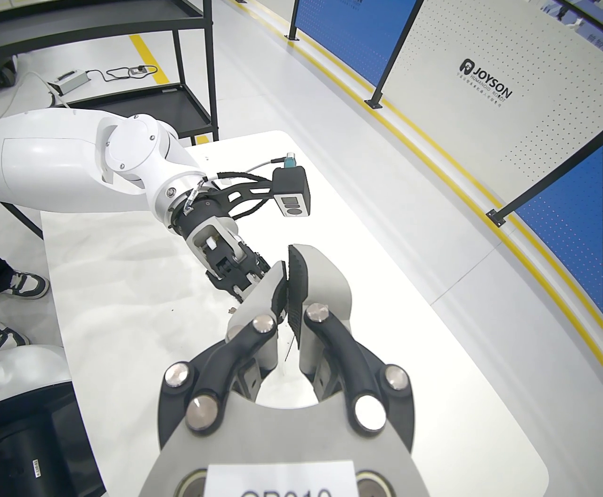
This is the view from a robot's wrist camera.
Query: Depth reading at the surface at <457, 62> (cm)?
Result: 152 cm
Query: From this vantage point, how far off is the surface at <469, 49> (cm)?
Result: 143 cm
Query: What's the camera's distance to the surface at <435, 111> (cm)?
Result: 180 cm
Query: how far between the surface at <436, 257> and the surface at <469, 49>
In cm, please.
Result: 151 cm
Query: Report the depth value at the surface at <321, 220>. In cm, please.
Result: 51 cm
